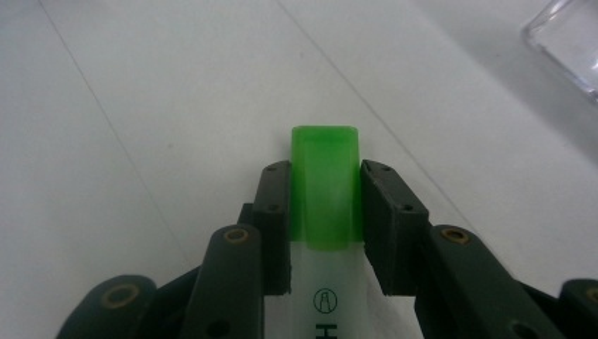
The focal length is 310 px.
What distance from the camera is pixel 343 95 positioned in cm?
12.9

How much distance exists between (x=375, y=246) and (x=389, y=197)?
0.014 metres

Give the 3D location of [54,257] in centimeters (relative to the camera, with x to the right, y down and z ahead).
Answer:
(-8.8, 3.2, 11.0)

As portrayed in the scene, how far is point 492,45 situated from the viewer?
137 mm

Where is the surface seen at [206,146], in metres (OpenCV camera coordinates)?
(-0.037, -0.009, 0.123)

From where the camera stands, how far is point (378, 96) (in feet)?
0.422

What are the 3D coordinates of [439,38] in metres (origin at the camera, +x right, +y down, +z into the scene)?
(0.064, -0.059, 0.138)

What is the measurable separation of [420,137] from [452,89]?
27 mm

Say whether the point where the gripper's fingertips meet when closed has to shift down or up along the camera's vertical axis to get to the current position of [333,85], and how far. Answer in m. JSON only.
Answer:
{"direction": "up", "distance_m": 0.042}

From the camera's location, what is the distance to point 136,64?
0.134m

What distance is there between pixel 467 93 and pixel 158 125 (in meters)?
0.130

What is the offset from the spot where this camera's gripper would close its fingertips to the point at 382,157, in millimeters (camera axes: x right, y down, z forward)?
(24, -11, 8)

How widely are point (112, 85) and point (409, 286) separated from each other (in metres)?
0.137

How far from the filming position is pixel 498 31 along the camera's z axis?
0.456ft

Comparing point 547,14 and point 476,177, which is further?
point 547,14

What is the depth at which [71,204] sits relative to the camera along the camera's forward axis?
0.116 meters

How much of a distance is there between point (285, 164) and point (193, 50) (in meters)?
0.079

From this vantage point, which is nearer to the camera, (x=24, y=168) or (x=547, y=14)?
(x=24, y=168)

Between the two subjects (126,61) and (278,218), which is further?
(126,61)

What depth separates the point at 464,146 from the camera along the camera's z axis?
122mm

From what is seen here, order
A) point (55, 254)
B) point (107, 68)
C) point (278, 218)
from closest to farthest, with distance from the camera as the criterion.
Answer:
point (278, 218) < point (55, 254) < point (107, 68)

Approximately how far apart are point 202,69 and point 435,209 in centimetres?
11.1

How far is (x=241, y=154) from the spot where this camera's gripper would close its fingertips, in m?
0.035

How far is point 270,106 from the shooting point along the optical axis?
0.420 ft

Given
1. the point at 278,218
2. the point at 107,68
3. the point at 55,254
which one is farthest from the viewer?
the point at 107,68

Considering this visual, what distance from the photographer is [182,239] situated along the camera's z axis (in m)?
0.112

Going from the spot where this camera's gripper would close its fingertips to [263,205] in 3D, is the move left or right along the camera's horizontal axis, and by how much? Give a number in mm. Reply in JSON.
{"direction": "left", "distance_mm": 17}
